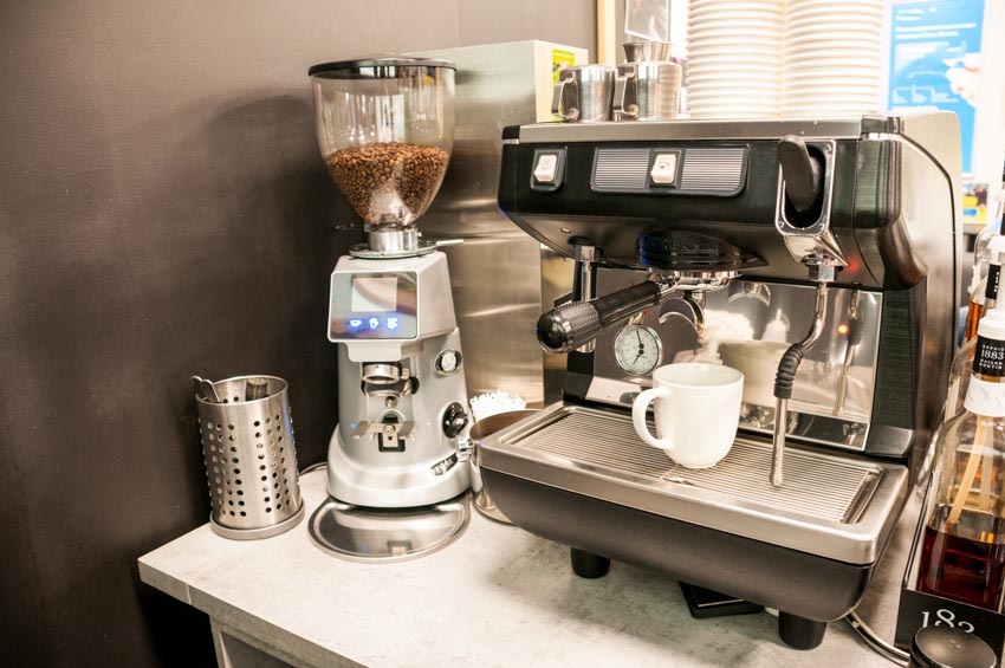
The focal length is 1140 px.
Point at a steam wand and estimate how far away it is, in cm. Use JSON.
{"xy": [790, 373], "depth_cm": 108.2}
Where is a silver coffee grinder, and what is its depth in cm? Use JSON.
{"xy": [390, 291], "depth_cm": 140.6}
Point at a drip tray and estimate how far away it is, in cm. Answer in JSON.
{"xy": [715, 492], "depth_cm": 111.5}
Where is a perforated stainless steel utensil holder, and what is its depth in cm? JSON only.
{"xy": [250, 460], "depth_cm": 139.1}
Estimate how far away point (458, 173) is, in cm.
164.1
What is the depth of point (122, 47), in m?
1.33
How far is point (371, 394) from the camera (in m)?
1.44
